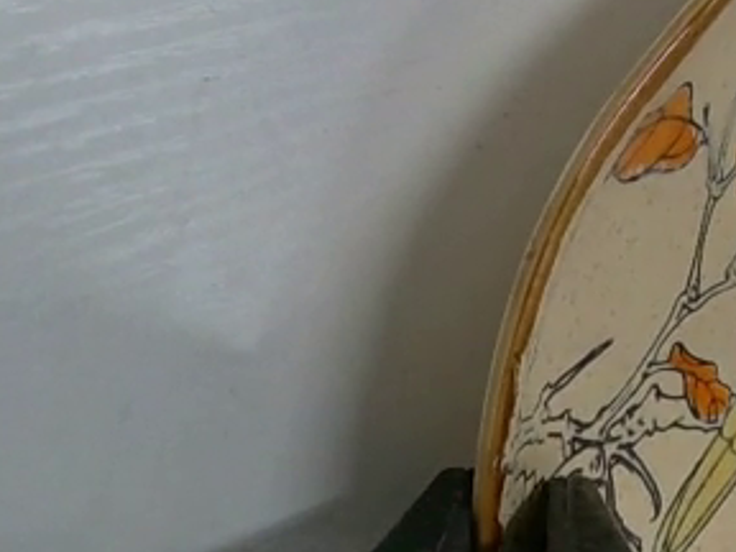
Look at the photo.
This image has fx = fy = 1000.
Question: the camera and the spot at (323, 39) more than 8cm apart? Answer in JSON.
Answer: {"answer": true}

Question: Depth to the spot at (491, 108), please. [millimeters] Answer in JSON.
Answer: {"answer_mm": 138}

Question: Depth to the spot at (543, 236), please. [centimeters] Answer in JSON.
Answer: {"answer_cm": 12.9}

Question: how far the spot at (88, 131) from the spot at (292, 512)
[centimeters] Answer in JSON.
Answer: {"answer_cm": 5.2}

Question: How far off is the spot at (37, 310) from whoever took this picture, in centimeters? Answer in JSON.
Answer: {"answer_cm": 11.1}

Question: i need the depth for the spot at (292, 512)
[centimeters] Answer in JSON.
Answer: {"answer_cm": 13.1}

